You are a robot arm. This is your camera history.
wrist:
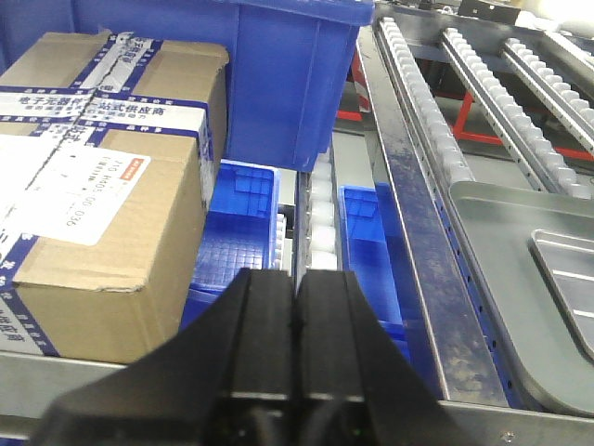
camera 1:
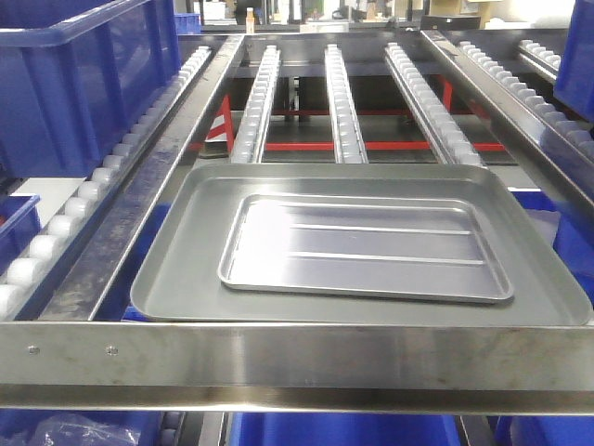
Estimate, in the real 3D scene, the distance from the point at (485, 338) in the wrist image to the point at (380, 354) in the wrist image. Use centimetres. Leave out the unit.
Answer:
26.2
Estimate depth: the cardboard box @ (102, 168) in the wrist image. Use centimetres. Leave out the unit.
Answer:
26.8
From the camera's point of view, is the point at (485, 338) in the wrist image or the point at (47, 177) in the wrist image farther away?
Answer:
point at (485, 338) in the wrist image
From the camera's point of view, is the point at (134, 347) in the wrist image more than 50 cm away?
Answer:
nope
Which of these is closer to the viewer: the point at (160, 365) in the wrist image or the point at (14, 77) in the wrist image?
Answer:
point at (160, 365) in the wrist image
